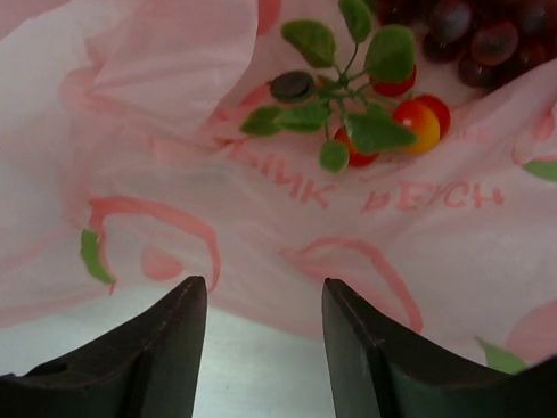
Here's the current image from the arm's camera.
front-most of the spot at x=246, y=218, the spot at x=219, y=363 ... the spot at x=246, y=218
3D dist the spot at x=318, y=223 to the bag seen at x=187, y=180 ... 6.6 centimetres
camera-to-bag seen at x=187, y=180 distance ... 21.5 centimetres
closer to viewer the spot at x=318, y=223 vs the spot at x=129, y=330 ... the spot at x=129, y=330
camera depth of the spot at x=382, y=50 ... 20.6 centimetres
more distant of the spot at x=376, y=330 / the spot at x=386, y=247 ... the spot at x=386, y=247
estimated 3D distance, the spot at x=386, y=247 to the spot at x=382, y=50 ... 9.0 centimetres
